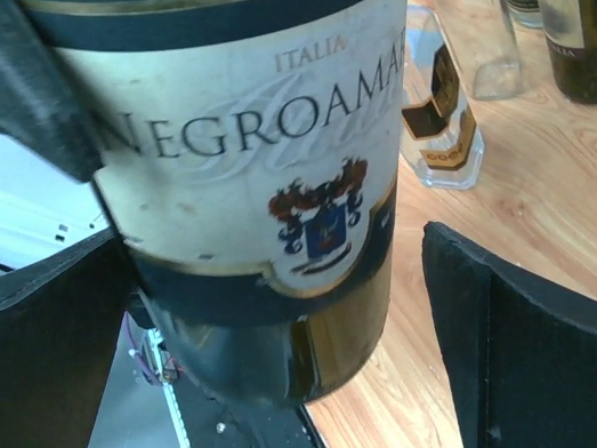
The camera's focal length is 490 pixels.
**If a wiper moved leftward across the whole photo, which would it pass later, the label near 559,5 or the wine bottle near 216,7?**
the wine bottle

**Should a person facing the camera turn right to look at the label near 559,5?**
no

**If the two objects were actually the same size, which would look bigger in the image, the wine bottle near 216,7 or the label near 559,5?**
the wine bottle

